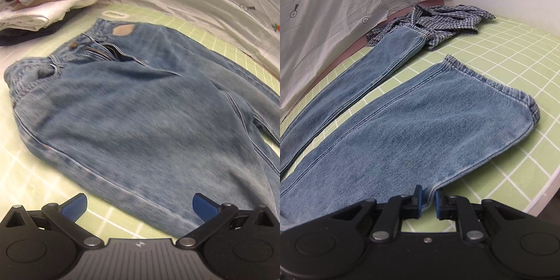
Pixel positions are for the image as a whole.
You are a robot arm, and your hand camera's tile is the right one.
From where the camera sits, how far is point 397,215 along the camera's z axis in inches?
2.81

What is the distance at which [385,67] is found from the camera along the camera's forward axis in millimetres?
337

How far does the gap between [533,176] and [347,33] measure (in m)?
0.675

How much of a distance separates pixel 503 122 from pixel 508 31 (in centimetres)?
33.3

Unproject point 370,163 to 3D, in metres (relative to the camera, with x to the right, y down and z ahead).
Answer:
(-0.068, 0.031, 0.214)

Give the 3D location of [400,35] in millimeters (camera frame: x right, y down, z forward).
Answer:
(-50, -251, 330)

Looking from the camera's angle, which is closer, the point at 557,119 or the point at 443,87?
the point at 557,119

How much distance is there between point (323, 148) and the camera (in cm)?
27.1

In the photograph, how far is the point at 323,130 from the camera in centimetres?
31.7

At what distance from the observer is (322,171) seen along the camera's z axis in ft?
0.798

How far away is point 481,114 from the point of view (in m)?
0.194

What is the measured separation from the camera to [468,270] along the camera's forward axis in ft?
0.119

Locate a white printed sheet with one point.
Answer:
(296, 47)

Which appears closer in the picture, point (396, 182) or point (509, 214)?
point (509, 214)

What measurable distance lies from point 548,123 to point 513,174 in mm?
92

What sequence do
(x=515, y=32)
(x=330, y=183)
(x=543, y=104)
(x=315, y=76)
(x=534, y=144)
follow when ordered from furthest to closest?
1. (x=315, y=76)
2. (x=515, y=32)
3. (x=330, y=183)
4. (x=543, y=104)
5. (x=534, y=144)

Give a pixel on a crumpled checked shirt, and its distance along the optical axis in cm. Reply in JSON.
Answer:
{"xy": [438, 22], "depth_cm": 38.9}

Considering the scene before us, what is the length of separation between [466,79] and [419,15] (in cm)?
33.3

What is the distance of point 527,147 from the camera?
0.161 metres
